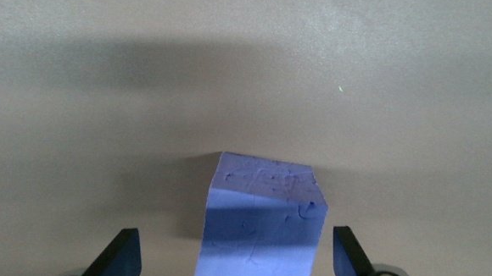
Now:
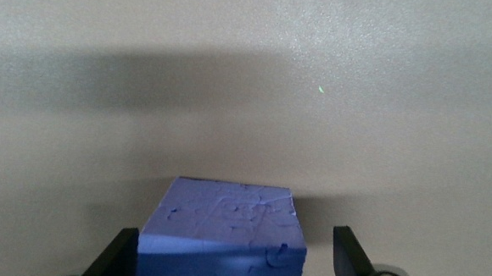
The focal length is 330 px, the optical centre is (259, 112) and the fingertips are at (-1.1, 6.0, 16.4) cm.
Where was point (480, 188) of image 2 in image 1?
[464, 173]
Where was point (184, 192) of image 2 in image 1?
[232, 163]
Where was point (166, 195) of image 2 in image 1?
[220, 164]
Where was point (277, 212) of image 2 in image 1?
[304, 182]
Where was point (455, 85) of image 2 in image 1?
[448, 89]
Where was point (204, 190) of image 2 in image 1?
[246, 163]
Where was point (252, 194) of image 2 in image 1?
[283, 168]
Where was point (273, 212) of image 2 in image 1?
[300, 181]
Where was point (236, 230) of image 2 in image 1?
[276, 191]
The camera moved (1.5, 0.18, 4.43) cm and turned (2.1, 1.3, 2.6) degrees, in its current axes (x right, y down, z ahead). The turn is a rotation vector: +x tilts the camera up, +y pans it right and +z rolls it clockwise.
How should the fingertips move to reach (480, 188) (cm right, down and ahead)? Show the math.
Same point in image 1: (464, 173)
Lens distortion: small
Corrected for the turn = (464, 173) rotated by (-2.1, -1.3, -2.6) degrees = (458, 175)
Shift in x = 458 − 480 = -22 px
Pixels from centre = 458 − 259 = 199 px
Depth = (focal length × move right − pixels from centre × move ahead) / shift = (330 × 1.5 − 199 × 4.43) / (-22) = (495 − 881.57) / (-22) = -386.57 / (-22) = 17.6 cm
Right of the camera ≈ 12.0 cm
Down from the camera ≈ 4.1 cm
From the fingertips = (right, down, depth) − fingertips = (12.0, 4.1, 17.6) − (-1.1, 6.0, 16.4) = (13.1, -1.9, 1.2) cm
Between the fingers? no
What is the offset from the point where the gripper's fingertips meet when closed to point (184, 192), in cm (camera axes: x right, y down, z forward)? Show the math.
Same point in image 1: (232, 163)
Lens distortion: small
Corrected for the turn = (232, 163) rotated by (-2.1, -1.3, -2.6) degrees = (227, 177)
Shift in x = 227 − 184 = 43 px
Pixels from centre = 227 − 259 = -32 px
Depth = (focal length × move right − pixels from centre × move ahead) / shift = (330 × 1.5 − (-32) × 4.43) / 43 = (495 − (-141.76)) / 43 = 636.76 / 43 = 14.8 cm
Right of the camera = (x − centre x) × depth / focal length = (184 − 259) × 14.8 / 330 = -3.4 cm
Down from the camera = (y − centre y) × depth / focal length = (192 − 112) × 14.8 / 330 = 3.6 cm
From the fingertips = (right, down, depth) − fingertips = (-3.4, 3.6, 14.8) − (-1.1, 6.0, 16.4) = (-2.3, -2.4, -1.6) cm
Between the fingers? no
